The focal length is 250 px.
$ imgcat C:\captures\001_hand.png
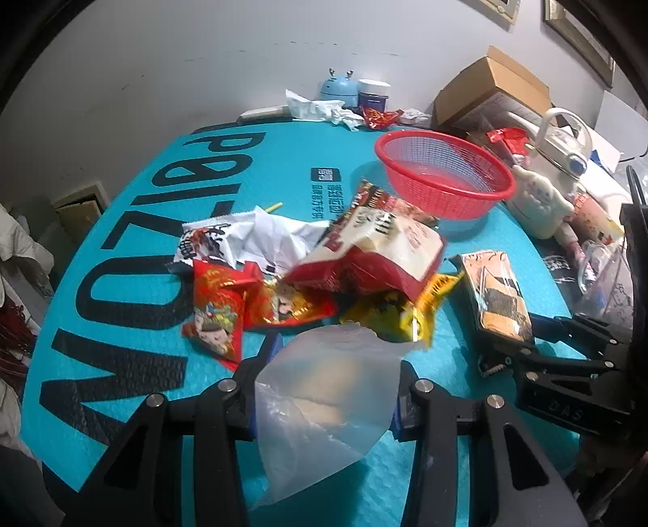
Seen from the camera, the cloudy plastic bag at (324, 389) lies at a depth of 0.076 meters.
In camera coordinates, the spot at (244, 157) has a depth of 0.341 meters.
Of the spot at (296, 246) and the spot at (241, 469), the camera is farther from the spot at (296, 246).
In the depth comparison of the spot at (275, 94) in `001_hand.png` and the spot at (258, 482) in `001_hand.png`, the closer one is the spot at (258, 482) in `001_hand.png`.
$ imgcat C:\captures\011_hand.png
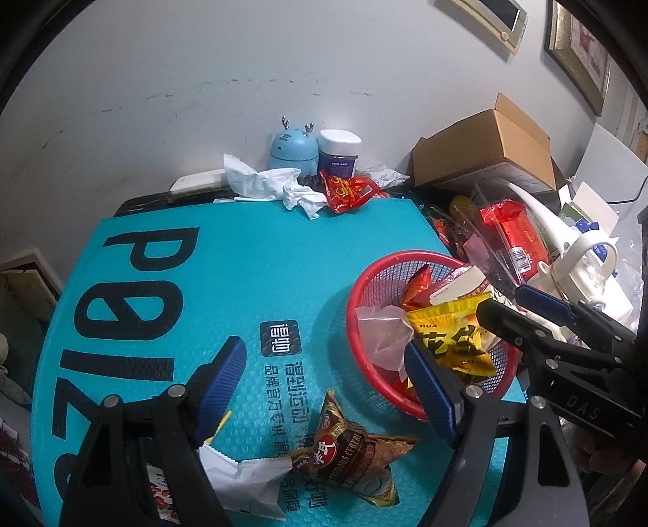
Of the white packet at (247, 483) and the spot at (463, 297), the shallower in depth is the white packet at (247, 483).
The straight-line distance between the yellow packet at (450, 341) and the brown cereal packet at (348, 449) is 0.103 meters.
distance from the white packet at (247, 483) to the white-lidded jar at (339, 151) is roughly 0.439 meters
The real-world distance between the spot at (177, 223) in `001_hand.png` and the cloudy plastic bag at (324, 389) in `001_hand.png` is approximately 0.251 meters.
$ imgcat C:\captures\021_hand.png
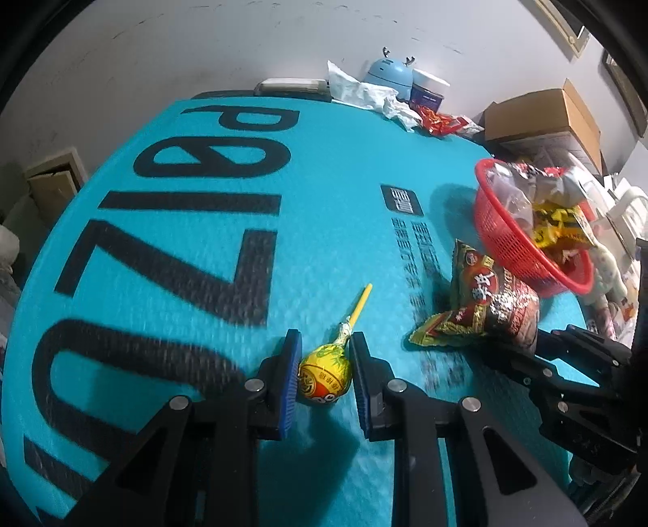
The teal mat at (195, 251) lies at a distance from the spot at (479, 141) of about 0.577 meters.
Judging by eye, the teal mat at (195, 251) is 0.148 meters from the camera.
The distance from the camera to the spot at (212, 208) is 0.171 meters.
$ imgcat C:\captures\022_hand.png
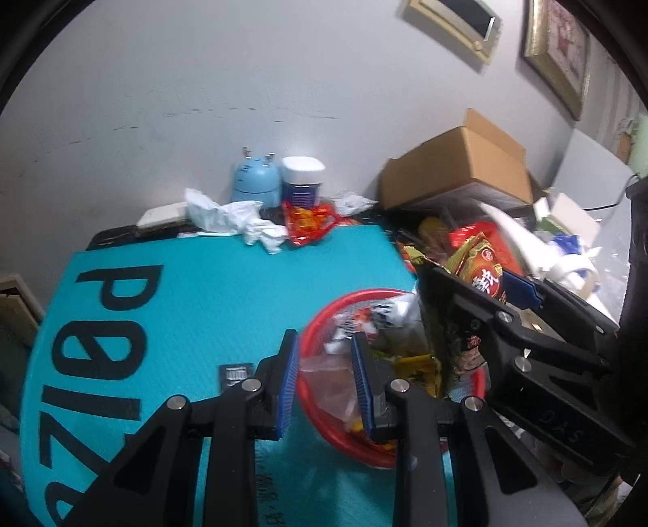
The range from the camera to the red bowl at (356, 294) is 0.248 meters.
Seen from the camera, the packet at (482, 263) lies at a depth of 0.123 meters.
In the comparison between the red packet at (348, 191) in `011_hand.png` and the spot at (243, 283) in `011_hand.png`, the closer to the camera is the spot at (243, 283) in `011_hand.png`.
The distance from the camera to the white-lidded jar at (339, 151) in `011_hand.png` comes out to 0.379 meters.
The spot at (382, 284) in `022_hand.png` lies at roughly 0.343 meters from the camera.
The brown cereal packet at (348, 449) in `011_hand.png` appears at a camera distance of 0.133 meters.
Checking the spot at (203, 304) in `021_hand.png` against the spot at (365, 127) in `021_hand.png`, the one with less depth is the spot at (203, 304) in `021_hand.png`.
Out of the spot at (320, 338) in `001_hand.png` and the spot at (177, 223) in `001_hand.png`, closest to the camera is the spot at (320, 338) in `001_hand.png`.
